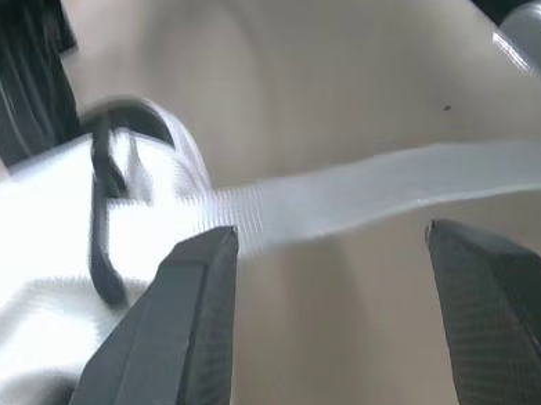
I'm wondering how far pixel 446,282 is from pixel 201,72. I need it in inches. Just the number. 6.6
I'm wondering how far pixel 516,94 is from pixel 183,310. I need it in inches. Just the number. 5.3
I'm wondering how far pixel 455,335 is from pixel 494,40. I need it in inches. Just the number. 4.7
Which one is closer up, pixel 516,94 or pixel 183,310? pixel 183,310
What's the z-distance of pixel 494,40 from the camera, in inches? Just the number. 7.0
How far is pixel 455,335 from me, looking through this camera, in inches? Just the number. 3.8
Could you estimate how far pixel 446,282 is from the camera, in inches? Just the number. 4.0
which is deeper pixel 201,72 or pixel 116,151 pixel 201,72
